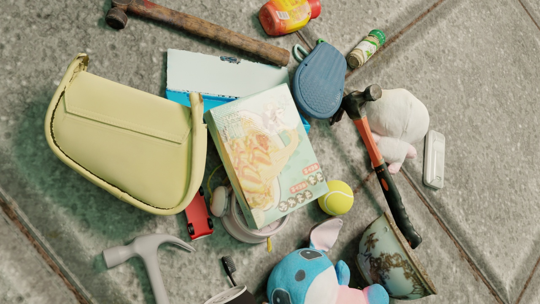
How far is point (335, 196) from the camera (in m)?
0.679
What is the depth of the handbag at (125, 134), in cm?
55.9
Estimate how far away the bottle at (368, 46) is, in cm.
85.8
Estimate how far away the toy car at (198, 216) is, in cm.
62.4
